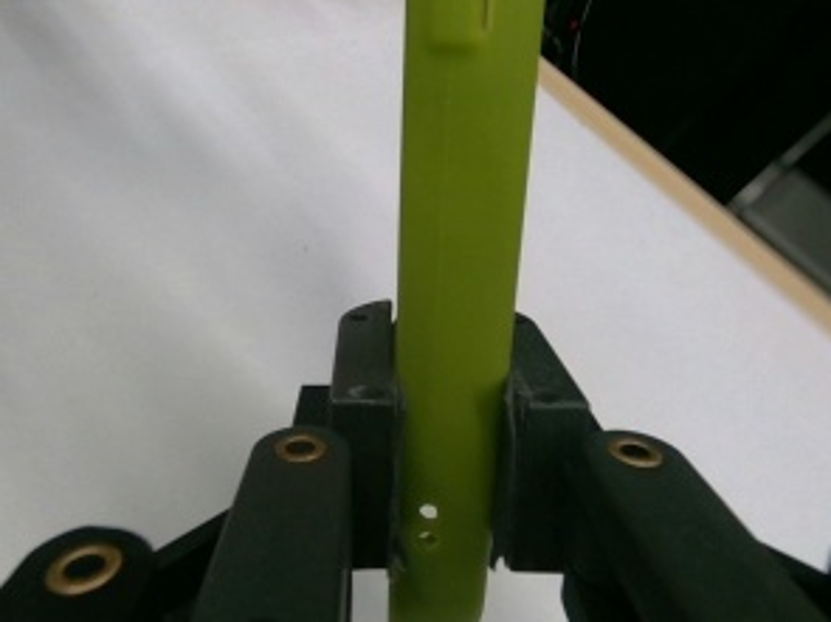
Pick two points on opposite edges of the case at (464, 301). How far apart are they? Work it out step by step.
Actual size ≈ 1.5 cm
Endpoints: (397, 299), (513, 303)
Size in pixels = √((513 − 397)² + (303 − 299)²) = 116 px
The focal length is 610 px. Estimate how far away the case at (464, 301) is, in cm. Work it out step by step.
Depth = focal length × actual size / size in pixels = 610 × 1.5 / 116 = 7.9 cm
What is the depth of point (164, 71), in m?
0.255
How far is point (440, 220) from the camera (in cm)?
7.5
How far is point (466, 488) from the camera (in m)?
0.084
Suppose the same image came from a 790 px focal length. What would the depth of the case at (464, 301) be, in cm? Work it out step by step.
Depth = focal length × actual size / size in pixels = 790 × 1.5 / 116 = 10.2 cm
